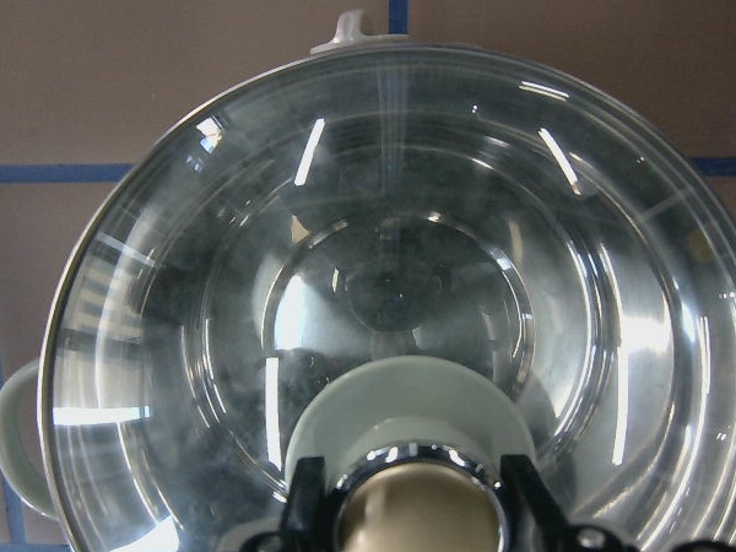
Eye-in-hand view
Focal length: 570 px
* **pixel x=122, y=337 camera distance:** 21 centimeters
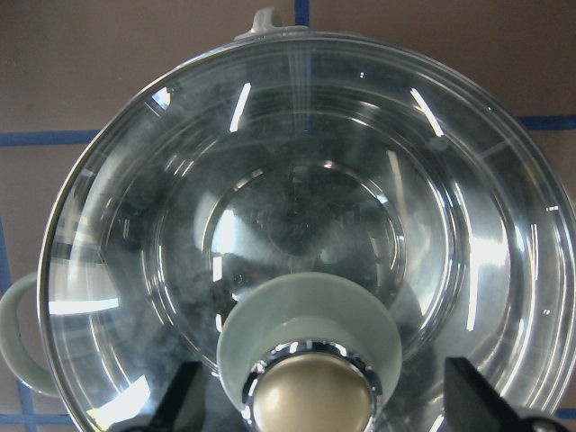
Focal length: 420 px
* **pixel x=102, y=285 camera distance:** 20 centimeters
